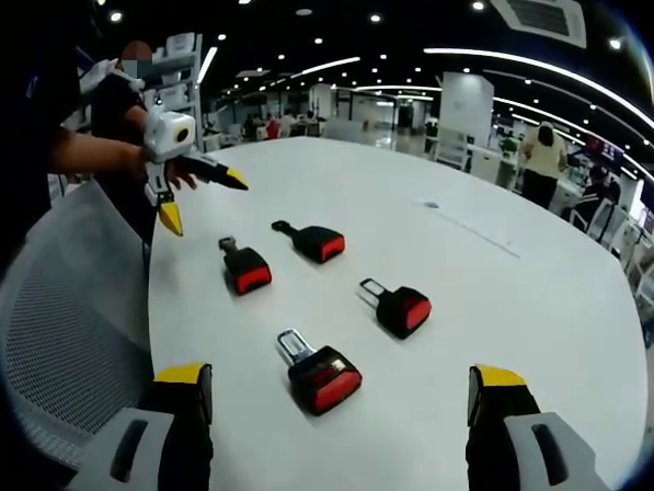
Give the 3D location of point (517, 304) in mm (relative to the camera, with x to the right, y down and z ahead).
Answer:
(278, 82, 247)

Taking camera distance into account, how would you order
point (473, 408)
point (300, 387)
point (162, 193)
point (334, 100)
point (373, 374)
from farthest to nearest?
point (334, 100), point (162, 193), point (373, 374), point (300, 387), point (473, 408)

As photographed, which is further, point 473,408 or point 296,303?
point 296,303

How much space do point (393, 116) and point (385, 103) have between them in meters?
0.536

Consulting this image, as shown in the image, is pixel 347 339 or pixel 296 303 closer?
pixel 347 339

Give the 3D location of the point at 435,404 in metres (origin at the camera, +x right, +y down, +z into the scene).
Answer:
(0.096, 0.141, 0.154)

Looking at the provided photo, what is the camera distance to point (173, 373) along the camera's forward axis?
0.075 metres

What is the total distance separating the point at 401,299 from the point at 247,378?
17.3cm

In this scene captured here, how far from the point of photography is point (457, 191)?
2.147 ft

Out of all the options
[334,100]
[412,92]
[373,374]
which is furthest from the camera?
[334,100]

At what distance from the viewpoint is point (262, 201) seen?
1.795 feet

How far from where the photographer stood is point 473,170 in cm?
255.8

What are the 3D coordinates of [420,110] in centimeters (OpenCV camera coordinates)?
(237.0, -352.9, 493.2)

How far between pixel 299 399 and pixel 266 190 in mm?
552

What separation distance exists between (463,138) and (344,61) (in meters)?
4.183

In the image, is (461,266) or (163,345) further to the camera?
(461,266)

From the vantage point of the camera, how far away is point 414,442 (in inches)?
5.01

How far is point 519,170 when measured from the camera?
6.860 ft

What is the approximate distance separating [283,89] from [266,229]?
22.665 ft

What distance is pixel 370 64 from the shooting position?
462.4 centimetres

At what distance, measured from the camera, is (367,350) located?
212 mm

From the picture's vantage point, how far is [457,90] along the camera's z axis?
11.718 feet

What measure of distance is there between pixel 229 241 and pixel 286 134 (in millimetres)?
5565
